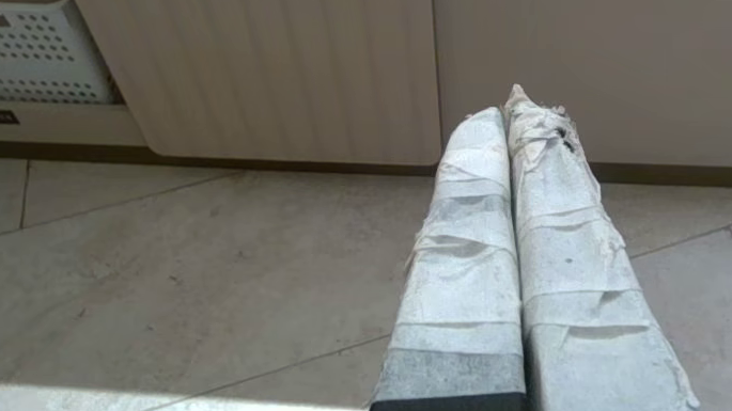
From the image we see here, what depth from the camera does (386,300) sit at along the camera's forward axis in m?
0.848

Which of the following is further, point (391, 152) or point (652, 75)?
point (391, 152)

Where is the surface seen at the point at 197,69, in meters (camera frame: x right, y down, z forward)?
(-0.202, -0.167, 0.856)

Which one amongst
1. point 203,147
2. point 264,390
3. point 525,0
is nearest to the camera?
point 525,0

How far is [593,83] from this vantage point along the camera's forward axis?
77.9 centimetres

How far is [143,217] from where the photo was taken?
99.1 centimetres

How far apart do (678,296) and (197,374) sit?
570 mm

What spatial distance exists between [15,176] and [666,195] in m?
0.940

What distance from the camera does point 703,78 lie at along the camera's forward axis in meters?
0.743

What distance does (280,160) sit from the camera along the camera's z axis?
102.5cm

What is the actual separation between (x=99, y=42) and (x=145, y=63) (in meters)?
0.055

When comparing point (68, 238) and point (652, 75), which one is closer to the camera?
point (652, 75)

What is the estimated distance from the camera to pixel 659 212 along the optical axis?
2.836ft

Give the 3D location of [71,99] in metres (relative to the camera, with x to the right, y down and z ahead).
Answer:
(-0.406, -0.149, 0.999)

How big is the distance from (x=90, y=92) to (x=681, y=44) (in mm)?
771

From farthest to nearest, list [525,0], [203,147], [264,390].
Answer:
[203,147] > [264,390] > [525,0]

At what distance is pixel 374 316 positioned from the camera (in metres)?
0.833

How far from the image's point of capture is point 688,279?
2.624 ft

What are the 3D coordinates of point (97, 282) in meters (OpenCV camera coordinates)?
(-0.338, 0.096, 0.929)

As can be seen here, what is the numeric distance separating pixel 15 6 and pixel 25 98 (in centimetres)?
17.3

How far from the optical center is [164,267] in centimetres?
93.1

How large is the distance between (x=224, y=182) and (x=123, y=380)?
12.03 inches

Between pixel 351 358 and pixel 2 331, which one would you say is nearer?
pixel 351 358
